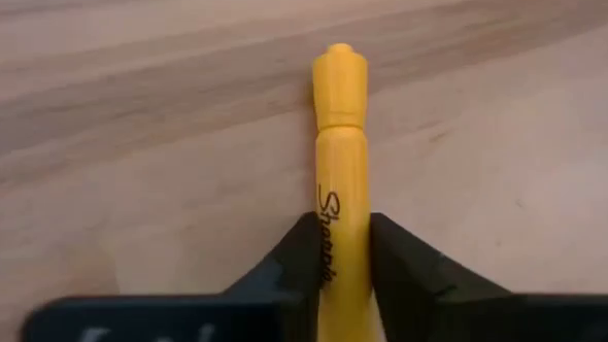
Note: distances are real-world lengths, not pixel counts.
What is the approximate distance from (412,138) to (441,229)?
0.105ft

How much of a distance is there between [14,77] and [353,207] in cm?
10.0

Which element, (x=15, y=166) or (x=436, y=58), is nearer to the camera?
(x=15, y=166)

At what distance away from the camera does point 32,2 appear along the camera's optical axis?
9.7cm

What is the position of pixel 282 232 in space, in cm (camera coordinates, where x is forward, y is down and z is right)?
(10.1, 1.9, -0.6)

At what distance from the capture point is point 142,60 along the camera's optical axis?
100mm

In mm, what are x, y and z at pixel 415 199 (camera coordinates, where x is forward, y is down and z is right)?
(110, 9, 37)

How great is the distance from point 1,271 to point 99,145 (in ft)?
0.129

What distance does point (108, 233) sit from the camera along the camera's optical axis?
0.093m

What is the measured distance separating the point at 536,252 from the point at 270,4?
0.414 ft

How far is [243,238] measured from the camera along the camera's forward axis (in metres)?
0.099

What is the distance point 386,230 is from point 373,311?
0.025m

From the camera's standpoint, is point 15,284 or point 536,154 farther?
point 536,154

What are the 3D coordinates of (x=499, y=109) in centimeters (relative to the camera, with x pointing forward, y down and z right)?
(12.0, -2.3, 7.2)

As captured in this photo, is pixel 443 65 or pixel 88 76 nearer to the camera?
pixel 88 76

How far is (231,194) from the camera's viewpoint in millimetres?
100

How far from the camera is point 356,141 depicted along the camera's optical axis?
0.312ft

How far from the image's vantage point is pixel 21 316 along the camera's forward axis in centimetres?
8.7

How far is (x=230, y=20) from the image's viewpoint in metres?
0.107

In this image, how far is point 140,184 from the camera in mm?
96

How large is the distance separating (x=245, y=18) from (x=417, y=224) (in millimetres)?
87
